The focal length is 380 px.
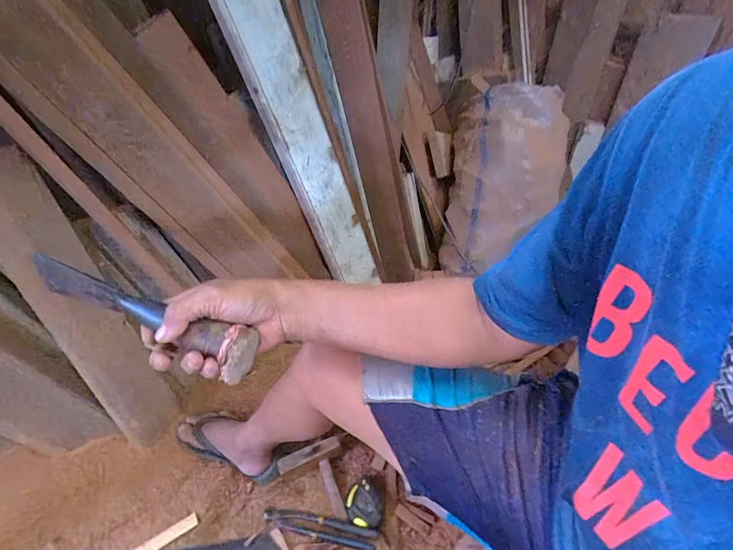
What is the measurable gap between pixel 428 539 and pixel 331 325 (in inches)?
22.07

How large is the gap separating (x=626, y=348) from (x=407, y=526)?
0.620 m

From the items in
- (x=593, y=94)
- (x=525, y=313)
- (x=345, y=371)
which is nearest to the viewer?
(x=525, y=313)

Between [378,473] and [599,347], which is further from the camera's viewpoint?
[378,473]

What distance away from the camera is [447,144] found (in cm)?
141.8

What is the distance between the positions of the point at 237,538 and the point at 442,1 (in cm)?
190.0

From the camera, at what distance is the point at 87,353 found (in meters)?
0.764

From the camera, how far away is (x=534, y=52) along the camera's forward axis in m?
1.385

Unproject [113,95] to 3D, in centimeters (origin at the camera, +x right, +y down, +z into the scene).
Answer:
(-47.0, -33.2, 70.3)

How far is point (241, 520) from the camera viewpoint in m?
0.732

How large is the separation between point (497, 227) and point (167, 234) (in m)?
0.970

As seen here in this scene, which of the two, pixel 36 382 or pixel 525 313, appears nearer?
pixel 525 313

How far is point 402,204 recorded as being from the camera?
1.624 metres

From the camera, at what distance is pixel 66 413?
0.791 m

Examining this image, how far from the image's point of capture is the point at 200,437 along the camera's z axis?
2.791 feet

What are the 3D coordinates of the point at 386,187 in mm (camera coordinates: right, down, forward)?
(78, -347, 1507)

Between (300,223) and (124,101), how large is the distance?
46.0 cm

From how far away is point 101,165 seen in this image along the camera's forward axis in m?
0.728

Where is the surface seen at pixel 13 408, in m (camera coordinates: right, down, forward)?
(-0.683, 0.257, 0.734)

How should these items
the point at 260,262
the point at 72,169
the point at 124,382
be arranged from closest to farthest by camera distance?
the point at 72,169, the point at 124,382, the point at 260,262

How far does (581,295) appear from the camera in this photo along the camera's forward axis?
1.190 feet

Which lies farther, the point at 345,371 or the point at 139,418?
the point at 139,418

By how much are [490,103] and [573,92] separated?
0.494 meters
